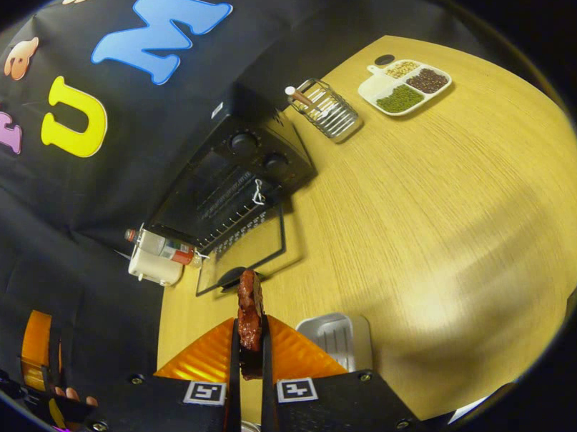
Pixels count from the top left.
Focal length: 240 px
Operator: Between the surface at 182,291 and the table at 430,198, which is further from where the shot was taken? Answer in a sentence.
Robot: The surface at 182,291 is the more distant one.
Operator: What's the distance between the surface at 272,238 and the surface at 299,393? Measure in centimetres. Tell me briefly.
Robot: approx 29.1 cm
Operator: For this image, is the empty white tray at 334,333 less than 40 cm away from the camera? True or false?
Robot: True.
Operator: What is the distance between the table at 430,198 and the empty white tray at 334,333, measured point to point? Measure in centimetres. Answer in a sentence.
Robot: It's about 19.9 cm.
